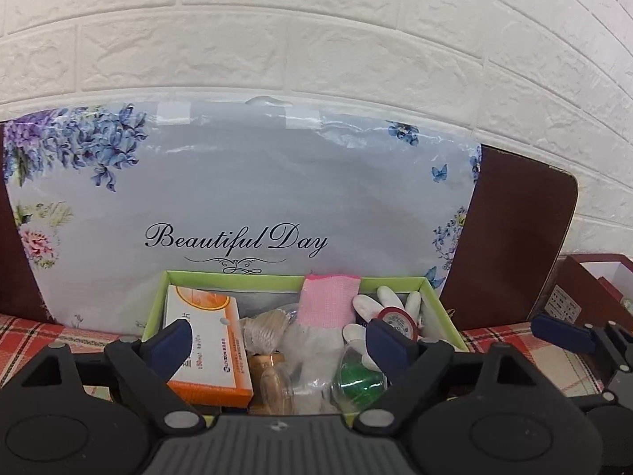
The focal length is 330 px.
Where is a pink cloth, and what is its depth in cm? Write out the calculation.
Location: (326, 298)
Endpoints: (300, 297), (352, 303)
Size in the image = √((352 - 300)² + (303 - 297)²) = 52 px
Actual size ≈ 5.0 cm
Distance from the camera = focal length · actual size / size in the image = 330 · 5.0 / 52 = 31.7 cm
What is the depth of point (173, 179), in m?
0.27
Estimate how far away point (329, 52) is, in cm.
25.1
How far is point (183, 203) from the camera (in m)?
0.28
